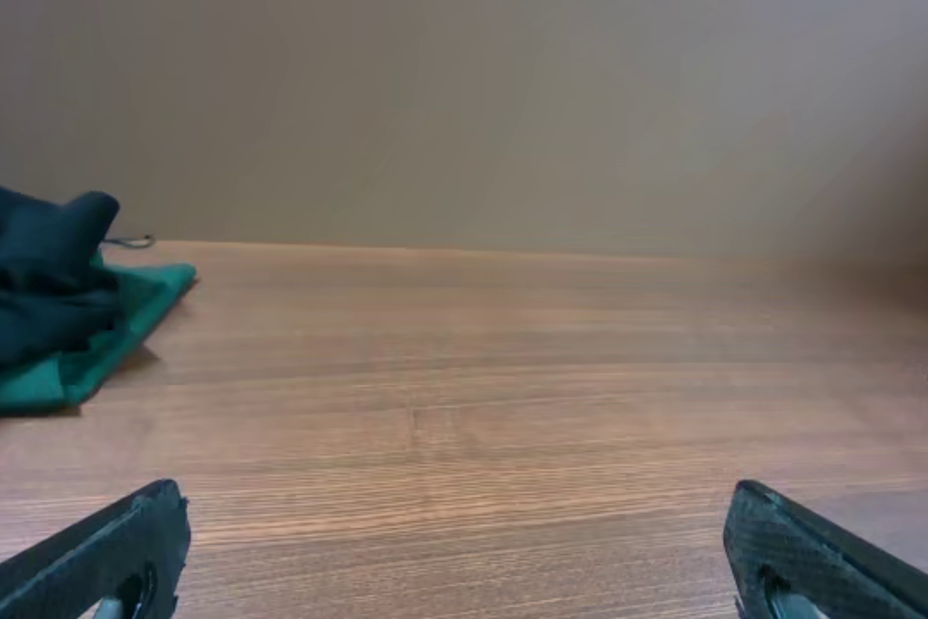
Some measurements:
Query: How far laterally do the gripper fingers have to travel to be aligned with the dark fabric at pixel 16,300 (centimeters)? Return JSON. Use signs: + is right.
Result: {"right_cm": -28.0}
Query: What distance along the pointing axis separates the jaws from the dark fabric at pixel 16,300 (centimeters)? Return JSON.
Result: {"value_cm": 24.3}
